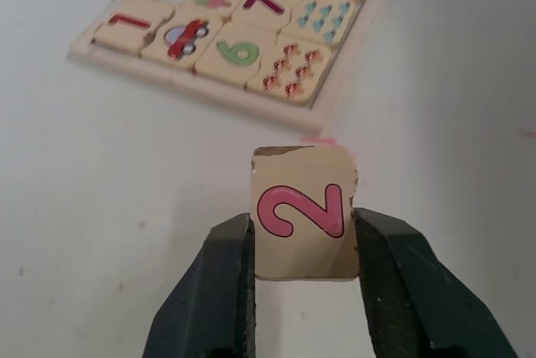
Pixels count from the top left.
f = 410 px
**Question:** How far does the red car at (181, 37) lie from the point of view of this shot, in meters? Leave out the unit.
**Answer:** 0.188

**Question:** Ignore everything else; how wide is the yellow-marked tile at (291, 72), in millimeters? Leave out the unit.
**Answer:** 27

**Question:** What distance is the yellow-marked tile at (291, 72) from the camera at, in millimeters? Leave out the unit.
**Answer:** 176

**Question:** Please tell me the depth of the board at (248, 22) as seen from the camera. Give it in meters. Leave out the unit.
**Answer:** 0.192

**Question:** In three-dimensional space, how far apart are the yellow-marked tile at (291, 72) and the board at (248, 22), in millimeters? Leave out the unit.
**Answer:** 38

